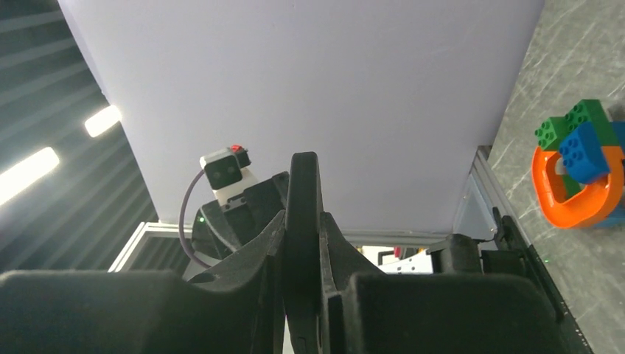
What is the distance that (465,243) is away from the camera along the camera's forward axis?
51.4cm

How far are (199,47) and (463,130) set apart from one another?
1.937 ft

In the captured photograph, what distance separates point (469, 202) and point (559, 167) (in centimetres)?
36.0

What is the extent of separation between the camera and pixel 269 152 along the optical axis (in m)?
0.79

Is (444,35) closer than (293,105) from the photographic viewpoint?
Yes

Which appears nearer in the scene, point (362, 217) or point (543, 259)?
point (543, 259)

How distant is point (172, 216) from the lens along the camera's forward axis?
0.97m

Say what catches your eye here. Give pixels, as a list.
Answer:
- orange ring [560, 210]

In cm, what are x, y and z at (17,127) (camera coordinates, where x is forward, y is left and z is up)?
(179.2, 170.4, 26.9)

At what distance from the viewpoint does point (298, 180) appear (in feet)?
0.47

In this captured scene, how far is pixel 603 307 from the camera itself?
376mm

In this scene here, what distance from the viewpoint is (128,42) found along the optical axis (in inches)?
25.95

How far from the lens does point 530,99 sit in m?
0.54

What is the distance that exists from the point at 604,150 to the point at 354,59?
16.88 inches

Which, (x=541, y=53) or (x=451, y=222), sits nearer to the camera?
(x=541, y=53)

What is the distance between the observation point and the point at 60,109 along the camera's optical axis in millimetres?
2059

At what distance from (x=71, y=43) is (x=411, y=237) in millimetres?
2525

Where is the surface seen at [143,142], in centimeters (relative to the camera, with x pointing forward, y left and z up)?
(81.8, 45.0, 8.4)
